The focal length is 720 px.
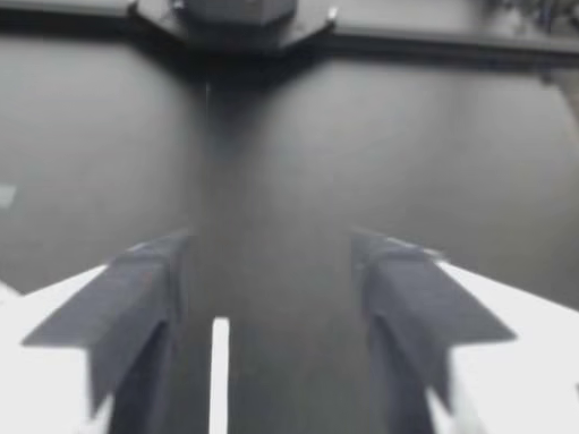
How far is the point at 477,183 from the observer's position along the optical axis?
57.0 centimetres

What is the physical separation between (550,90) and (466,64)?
0.265 feet

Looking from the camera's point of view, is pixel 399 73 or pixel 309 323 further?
pixel 399 73

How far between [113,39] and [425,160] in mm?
298

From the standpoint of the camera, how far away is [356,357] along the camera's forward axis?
0.441 m

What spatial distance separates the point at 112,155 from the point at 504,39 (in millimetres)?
408

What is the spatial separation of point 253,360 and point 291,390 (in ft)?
0.096

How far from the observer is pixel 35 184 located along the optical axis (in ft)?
1.673

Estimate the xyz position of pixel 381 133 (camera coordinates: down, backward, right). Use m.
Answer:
(-0.069, -0.599, 0.076)

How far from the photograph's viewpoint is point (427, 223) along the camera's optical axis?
0.530 meters

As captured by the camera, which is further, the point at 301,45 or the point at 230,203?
the point at 301,45

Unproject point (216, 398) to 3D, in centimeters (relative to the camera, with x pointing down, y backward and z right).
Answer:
(10.3, -41.0, -4.1)

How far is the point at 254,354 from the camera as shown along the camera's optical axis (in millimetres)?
434

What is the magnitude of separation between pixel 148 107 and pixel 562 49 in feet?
1.360

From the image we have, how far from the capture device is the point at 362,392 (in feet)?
1.390

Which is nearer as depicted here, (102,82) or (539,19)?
(102,82)

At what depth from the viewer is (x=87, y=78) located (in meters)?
0.602

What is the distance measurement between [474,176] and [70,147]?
0.313 m

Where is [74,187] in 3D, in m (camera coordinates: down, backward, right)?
(-0.021, -0.512, -0.153)

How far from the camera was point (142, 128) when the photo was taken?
56.5 cm

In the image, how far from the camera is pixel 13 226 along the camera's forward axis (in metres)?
0.480

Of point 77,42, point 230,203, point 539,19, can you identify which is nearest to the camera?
point 230,203

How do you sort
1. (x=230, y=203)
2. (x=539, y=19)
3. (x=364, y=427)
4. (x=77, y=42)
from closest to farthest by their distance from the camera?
(x=364, y=427) < (x=230, y=203) < (x=77, y=42) < (x=539, y=19)
